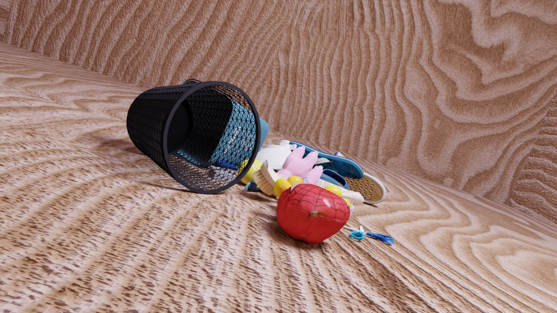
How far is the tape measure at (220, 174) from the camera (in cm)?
94.5
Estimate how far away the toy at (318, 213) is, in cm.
73.3
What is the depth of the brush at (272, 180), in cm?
88.6
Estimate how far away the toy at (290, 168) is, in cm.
96.4
